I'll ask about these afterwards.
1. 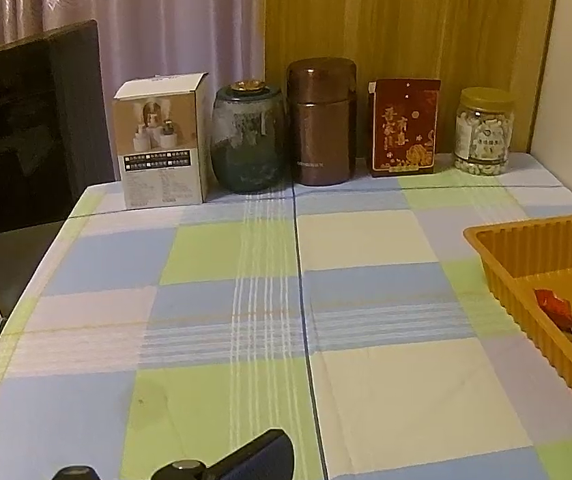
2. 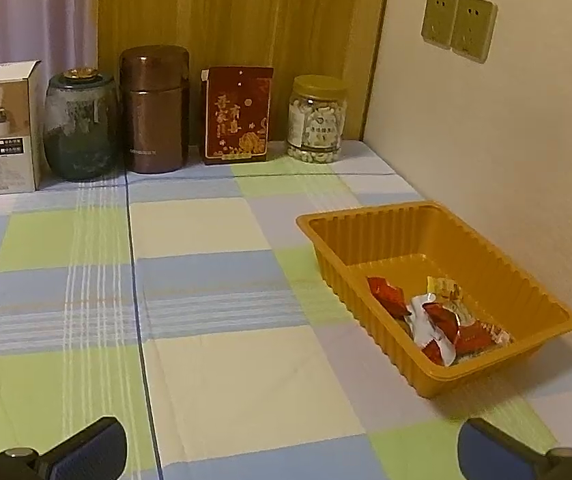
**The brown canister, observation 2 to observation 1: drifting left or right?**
right

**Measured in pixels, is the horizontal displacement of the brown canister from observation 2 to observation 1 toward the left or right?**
right

